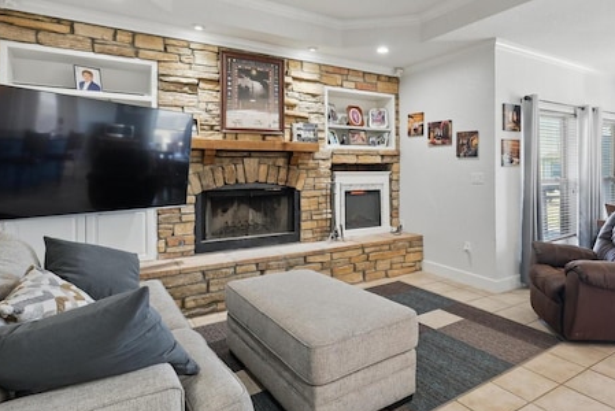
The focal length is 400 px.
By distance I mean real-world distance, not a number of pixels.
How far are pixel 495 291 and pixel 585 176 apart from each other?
6.48ft

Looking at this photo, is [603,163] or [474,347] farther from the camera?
[603,163]

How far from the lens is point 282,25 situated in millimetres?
3884

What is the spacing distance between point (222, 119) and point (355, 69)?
1.81 meters

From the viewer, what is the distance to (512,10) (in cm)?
303

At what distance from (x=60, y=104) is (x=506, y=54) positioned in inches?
156

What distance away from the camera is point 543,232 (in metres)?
4.18

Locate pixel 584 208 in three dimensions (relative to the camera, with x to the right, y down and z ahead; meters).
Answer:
(3.39, 0.05, 4.54)

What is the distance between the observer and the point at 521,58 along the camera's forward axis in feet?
13.2

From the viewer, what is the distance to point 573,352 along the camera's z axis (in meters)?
2.66

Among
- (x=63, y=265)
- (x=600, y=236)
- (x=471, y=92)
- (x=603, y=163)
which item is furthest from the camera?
(x=603, y=163)

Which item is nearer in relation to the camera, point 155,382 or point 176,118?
point 155,382

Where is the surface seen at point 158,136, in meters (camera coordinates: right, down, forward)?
(-1.19, -0.58, 3.42)

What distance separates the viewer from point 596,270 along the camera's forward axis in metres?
2.60

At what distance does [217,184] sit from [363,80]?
7.27 ft

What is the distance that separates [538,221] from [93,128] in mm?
4195

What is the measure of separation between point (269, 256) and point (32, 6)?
111 inches

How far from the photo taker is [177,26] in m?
3.77

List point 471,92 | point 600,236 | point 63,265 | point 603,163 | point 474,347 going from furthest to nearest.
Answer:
1. point 603,163
2. point 471,92
3. point 600,236
4. point 474,347
5. point 63,265

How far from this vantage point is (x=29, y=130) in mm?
2764

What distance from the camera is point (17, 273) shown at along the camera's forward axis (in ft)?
6.52

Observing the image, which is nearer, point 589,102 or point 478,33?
point 478,33

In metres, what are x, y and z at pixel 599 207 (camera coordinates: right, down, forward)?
(3.61, 0.03, 4.56)
